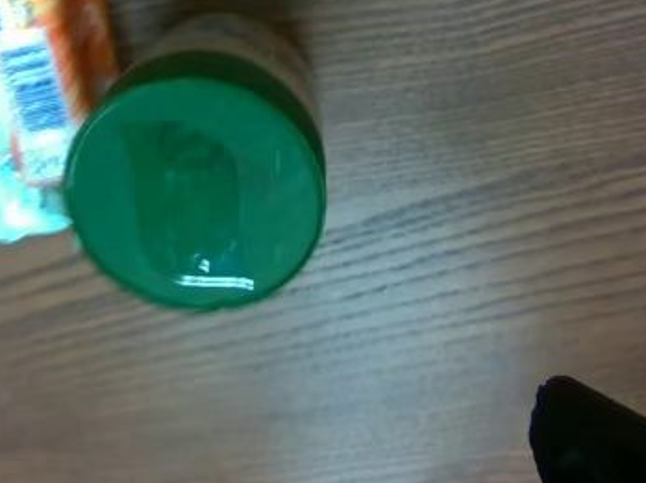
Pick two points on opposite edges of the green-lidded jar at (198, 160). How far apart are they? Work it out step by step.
True span ≈ 6.1 cm
Opposite edges: (110, 90), (312, 250)
Span in pixels = sqrt((312 - 110)^2 + (250 - 90)^2) = 258 px
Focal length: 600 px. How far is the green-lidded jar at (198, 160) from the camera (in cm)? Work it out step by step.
Depth = focal length * true span / span in pixels = 600 * 6.1 / 258 = 14.2 cm
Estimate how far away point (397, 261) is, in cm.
24.8
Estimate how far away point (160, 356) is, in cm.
27.8
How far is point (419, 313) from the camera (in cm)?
25.9
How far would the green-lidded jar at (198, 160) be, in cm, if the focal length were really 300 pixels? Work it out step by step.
Depth = focal length * true span / span in pixels = 300 * 6.1 / 258 = 7.1 cm
